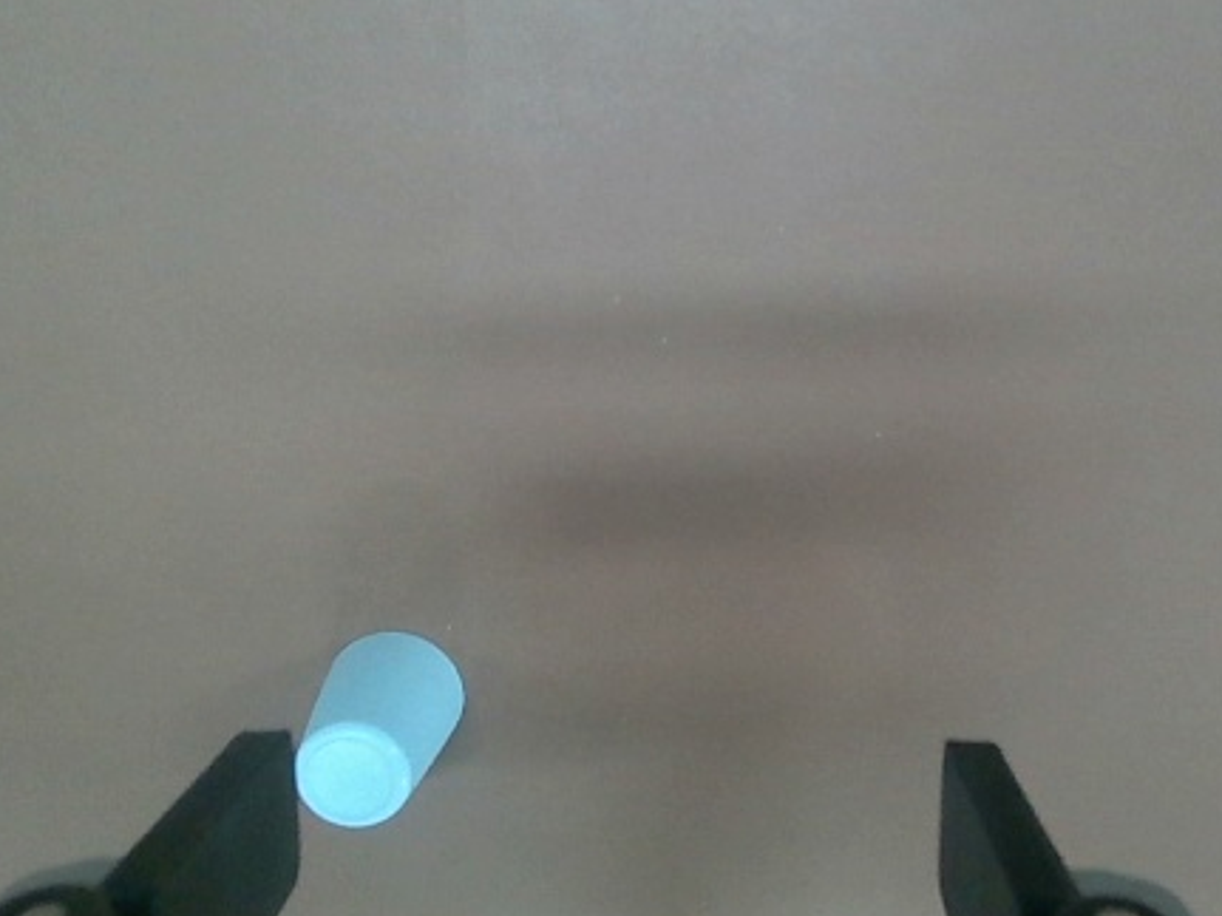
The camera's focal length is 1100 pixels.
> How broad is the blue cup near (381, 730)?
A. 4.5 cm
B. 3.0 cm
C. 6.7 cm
C
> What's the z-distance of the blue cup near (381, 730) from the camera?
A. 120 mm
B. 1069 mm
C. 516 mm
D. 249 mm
C
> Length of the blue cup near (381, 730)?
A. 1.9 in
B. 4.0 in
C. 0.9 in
B
